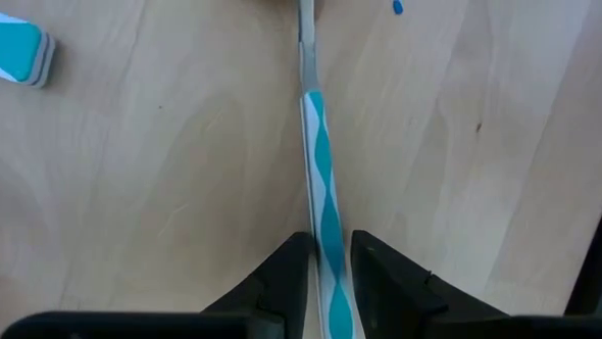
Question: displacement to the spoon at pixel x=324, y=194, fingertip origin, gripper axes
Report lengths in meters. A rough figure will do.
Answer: right 0.00, up 0.02, back 0.00

